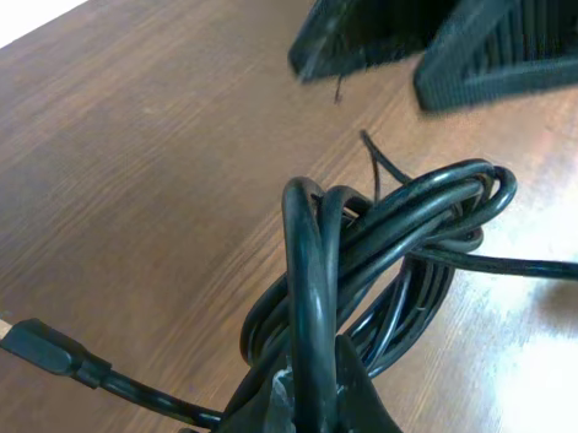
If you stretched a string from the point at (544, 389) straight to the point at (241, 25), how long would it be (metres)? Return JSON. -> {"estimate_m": 0.548}
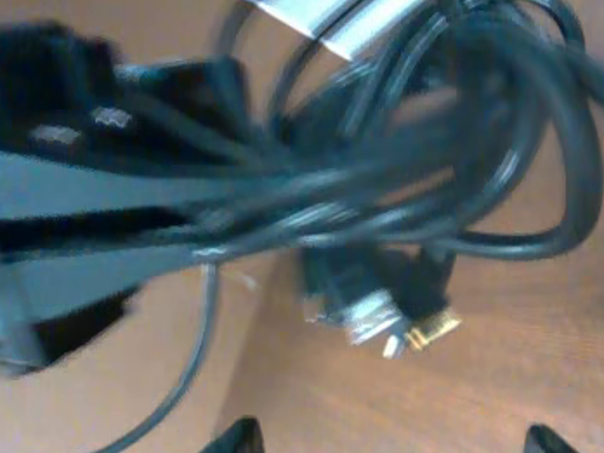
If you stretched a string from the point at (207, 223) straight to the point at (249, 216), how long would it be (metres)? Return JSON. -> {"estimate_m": 0.012}
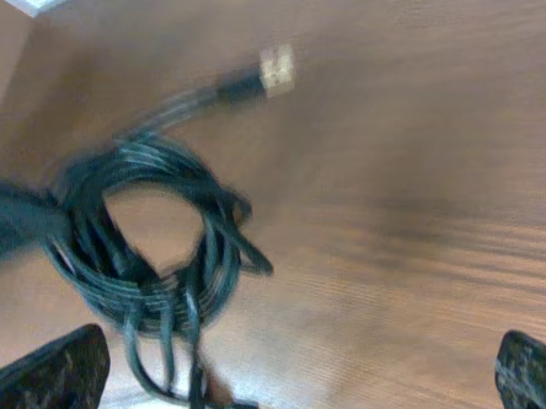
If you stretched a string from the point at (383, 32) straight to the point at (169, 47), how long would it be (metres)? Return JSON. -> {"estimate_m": 0.289}
